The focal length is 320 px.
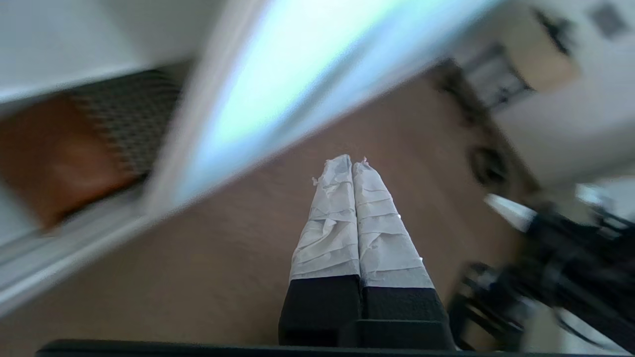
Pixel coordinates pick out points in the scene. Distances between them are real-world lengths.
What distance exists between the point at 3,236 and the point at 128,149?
0.889ft

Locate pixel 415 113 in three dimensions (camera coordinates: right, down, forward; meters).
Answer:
(0.560, -0.399, 1.859)

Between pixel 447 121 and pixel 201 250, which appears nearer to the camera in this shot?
pixel 201 250

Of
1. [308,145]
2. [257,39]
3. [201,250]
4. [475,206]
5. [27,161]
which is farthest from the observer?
[475,206]

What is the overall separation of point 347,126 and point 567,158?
1.517m

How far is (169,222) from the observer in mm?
854

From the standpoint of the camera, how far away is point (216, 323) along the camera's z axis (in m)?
0.817

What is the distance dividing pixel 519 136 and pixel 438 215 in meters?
0.952

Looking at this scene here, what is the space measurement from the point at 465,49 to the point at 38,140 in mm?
2078

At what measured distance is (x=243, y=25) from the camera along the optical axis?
1.003 feet

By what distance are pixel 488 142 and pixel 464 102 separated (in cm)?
31.5

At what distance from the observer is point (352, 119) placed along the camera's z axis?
1.494m

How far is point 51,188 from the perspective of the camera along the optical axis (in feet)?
1.923

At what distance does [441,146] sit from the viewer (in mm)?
1858

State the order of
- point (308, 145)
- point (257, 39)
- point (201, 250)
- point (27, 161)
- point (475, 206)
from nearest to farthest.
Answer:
point (257, 39), point (27, 161), point (201, 250), point (308, 145), point (475, 206)

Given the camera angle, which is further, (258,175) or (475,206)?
(475,206)

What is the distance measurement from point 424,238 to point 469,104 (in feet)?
3.820

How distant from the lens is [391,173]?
1.507 metres

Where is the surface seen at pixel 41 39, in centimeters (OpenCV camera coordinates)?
(-30.4, -15.7, 35.2)

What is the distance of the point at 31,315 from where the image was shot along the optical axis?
636mm

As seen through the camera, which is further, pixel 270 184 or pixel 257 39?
pixel 270 184

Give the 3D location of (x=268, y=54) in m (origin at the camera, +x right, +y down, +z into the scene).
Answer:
(-0.061, -0.155, 0.389)

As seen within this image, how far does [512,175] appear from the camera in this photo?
6.985ft
